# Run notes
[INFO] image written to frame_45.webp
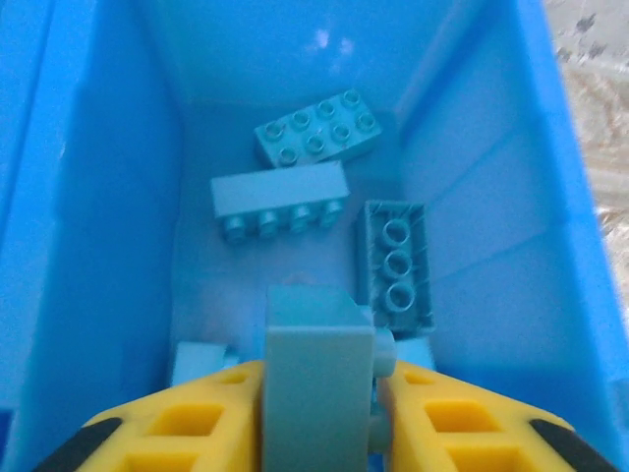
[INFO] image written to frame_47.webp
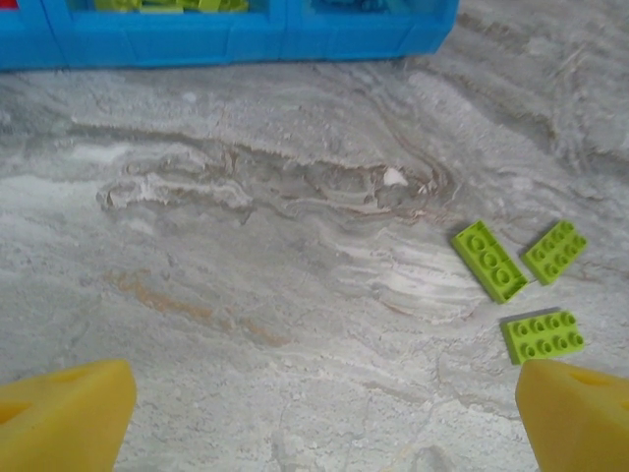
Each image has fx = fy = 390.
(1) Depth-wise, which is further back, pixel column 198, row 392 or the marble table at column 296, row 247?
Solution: the marble table at column 296, row 247
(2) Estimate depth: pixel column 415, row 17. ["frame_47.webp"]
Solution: 12.7 inches
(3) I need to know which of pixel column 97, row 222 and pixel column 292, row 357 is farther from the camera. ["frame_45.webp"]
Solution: pixel column 97, row 222
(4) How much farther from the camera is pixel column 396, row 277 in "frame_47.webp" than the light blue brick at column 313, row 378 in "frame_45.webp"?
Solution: 9.0 inches
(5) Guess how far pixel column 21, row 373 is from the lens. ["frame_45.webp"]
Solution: 3.1 inches
